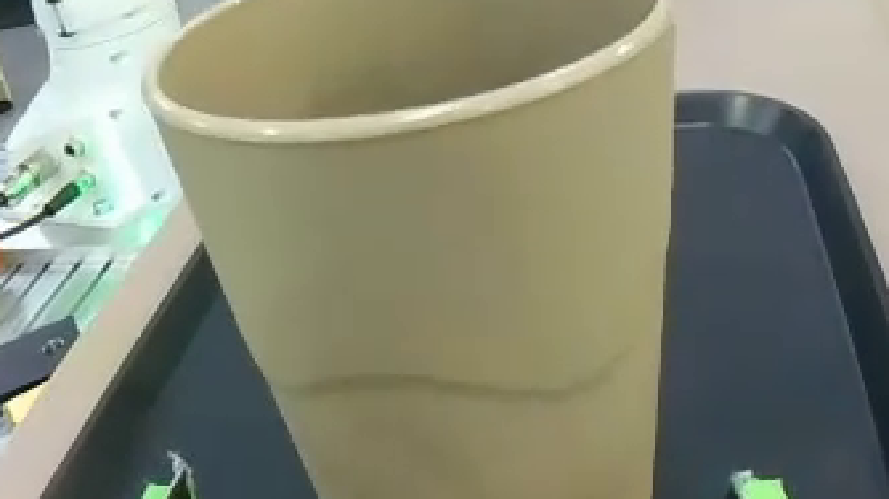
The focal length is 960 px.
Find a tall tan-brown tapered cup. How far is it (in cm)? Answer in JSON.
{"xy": [417, 136], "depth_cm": 11.8}
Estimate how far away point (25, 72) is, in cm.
349.3
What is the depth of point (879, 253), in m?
0.342
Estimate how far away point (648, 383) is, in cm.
16.9
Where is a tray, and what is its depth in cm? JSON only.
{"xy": [789, 370], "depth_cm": 29.1}
